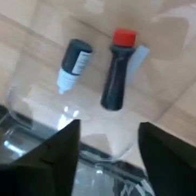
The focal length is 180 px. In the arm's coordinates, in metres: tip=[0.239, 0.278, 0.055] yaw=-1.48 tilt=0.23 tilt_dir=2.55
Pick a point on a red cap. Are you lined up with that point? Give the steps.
Red cap: pixel (124, 37)
Spot straight below the gripper: (114, 91)
Gap right in the picture ≈ 0.005 m
Gap up in the picture ≈ 0.044 m
Picture right, in the arm's axes = (cos(yaw), sin(yaw)) = (cos(-1.48), sin(-1.48)) = (0.091, -0.996)
Picture up, in the arm's axes = (-sin(yaw), cos(yaw)) = (0.996, 0.091)
Move = gap right × picture right + gap up × picture up = 0.005 × (0.091, -0.996) + 0.044 × (0.996, 0.091) = (0.044, -0.001) m
Target = tip + move = (0.239, 0.278) + (0.044, -0.001) = (0.283, 0.277) m
Distance to move = √(0.044² + (-0.001)²) = 0.044 m
Lined up (within 0.02 m)? 0.044 ≥ 0.02, so no
